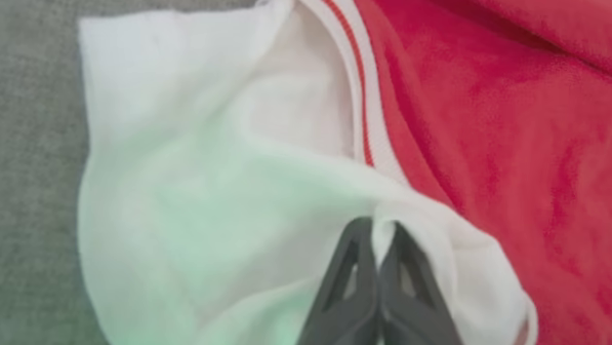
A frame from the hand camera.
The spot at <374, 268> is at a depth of 8.3 centimeters.
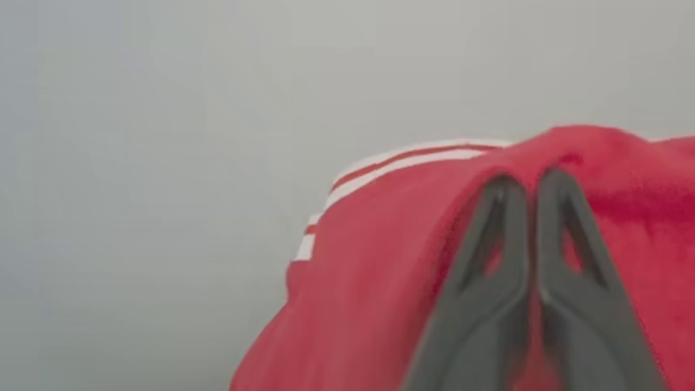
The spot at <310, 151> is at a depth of 57.0 centimeters.
